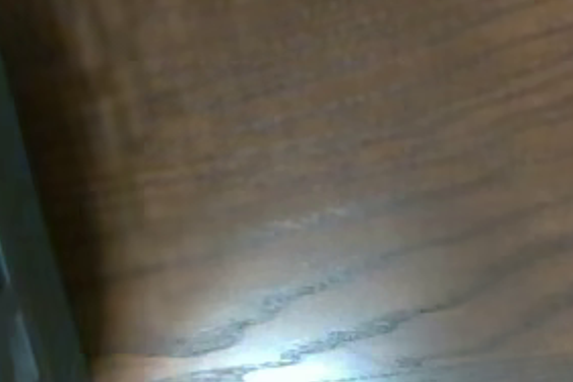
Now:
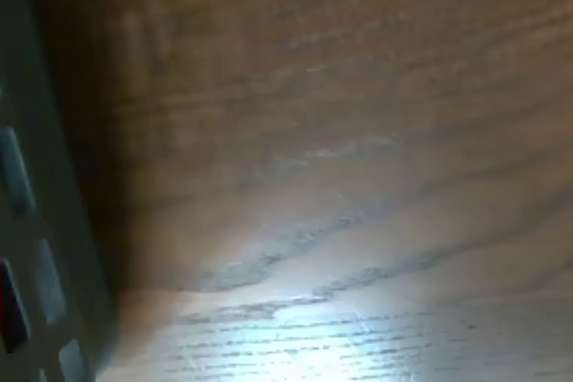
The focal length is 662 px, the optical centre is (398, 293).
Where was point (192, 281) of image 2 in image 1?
[164, 346]
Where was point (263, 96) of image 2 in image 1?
[229, 172]
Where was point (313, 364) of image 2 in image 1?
out of view
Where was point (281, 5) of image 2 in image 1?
[245, 89]
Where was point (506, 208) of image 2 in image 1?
[462, 273]
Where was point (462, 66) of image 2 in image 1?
[415, 142]
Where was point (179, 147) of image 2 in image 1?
[151, 220]
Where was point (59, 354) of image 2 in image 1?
out of view
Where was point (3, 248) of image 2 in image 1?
out of view
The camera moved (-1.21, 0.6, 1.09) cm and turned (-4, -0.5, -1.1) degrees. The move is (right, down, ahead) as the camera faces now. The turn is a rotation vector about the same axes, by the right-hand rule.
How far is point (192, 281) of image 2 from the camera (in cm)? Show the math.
Match in image 1: (164, 346)
Lens distortion: small
Corrected for the turn = (164, 346) rotated by (4, 0.5, 1.1) degrees = (171, 295)
Shift in x = 171 - 192 = -21 px
Pixels from centre = 171 - 398 = -227 px
Depth = (focal length * move right - pixels from centre * move ahead) / shift = (662 * (-1.21) - (-227) * 1.09) / (-21) = (-801.02 - (-247.43)) / (-21) = -553.59 / (-21) = 26.4 cm
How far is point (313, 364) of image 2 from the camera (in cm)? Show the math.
Match in image 1: out of view, so can't triangulate
Estimated depth: about 27.1 cm
